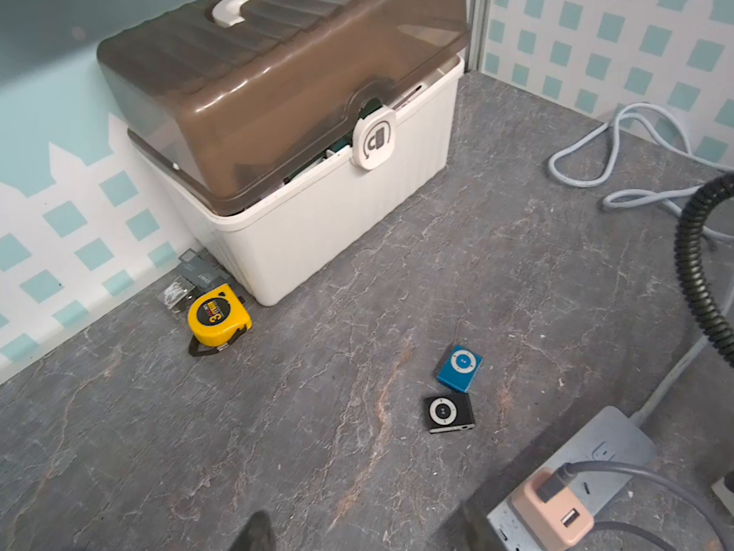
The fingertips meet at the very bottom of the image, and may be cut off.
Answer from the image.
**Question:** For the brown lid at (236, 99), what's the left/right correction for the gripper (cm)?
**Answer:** Best guess: 8.9 centimeters to the left.

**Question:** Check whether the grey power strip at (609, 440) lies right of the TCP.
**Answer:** yep

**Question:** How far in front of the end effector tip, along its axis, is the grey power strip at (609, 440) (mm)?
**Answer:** 180 millimeters or so.

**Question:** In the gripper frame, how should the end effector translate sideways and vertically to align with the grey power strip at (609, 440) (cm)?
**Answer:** Shift 19.6 centimeters to the right and 14.8 centimeters down.

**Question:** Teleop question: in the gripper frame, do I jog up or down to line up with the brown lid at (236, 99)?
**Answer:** In the tool frame, pointing straight at the brown lid at (236, 99) requires the gripper to move up.

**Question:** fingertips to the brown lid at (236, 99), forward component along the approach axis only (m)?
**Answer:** Roughly 0.267 meters.

